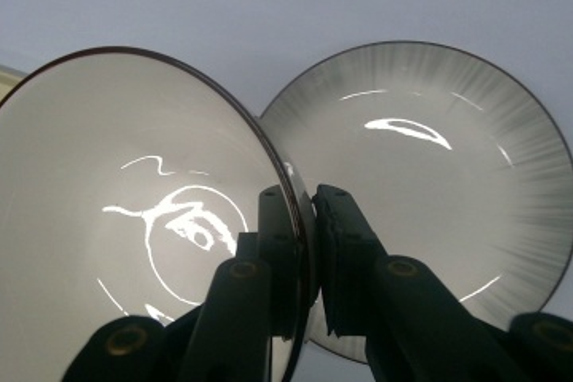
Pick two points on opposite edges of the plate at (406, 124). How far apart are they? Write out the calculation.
Real size ≈ 17.3 cm
Edge pixels: (321, 62), (569, 257)
Size in pixels = √((569 - 321)² + (257 - 62)²) = 315 px
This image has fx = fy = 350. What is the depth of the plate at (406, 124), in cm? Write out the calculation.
Distance from the camera = focal length × real size / size in pixels = 350 × 17.3 / 315 = 19.2 cm
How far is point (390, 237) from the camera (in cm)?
21.8
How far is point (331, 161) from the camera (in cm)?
22.2
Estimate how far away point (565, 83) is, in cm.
20.6
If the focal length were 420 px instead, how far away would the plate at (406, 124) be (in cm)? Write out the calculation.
Distance from the camera = focal length × real size / size in pixels = 420 × 17.3 / 315 = 23.1 cm
